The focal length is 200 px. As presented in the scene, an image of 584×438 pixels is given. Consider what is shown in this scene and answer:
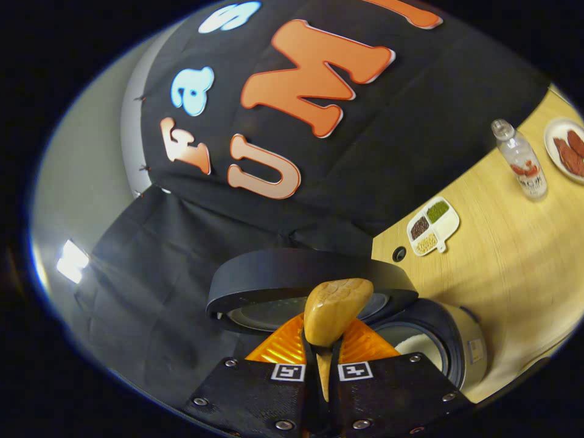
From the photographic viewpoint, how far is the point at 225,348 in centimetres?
67.6

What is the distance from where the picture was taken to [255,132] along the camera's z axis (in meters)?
0.57

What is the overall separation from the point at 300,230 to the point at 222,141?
0.56 meters

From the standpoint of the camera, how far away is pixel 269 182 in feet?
2.39

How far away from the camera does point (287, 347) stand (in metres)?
0.08

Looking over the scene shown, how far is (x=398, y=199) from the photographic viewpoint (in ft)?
1.94

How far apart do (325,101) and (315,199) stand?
407 millimetres

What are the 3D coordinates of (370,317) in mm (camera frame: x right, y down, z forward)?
(99, 147, 210)

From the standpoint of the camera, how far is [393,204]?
611 mm

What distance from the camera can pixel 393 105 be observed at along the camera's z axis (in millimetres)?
356

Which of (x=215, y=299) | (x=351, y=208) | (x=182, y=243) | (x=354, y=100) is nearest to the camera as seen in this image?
(x=215, y=299)

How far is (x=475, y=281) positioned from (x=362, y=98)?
0.53m

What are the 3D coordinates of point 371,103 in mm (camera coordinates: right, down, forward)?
(185, -331, 375)

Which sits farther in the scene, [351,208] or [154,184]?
[154,184]

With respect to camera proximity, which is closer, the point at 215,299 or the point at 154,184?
the point at 215,299

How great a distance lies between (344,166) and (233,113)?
0.41 meters

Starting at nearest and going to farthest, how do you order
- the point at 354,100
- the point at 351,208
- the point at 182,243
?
the point at 354,100
the point at 351,208
the point at 182,243

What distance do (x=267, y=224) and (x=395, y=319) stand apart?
802mm

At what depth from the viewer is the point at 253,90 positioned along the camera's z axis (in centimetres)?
44.2

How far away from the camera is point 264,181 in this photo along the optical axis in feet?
2.40

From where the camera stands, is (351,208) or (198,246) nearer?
(351,208)

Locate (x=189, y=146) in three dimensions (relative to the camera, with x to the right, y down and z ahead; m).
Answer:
(-0.444, -0.341, 0.693)

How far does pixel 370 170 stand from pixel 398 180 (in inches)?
3.78
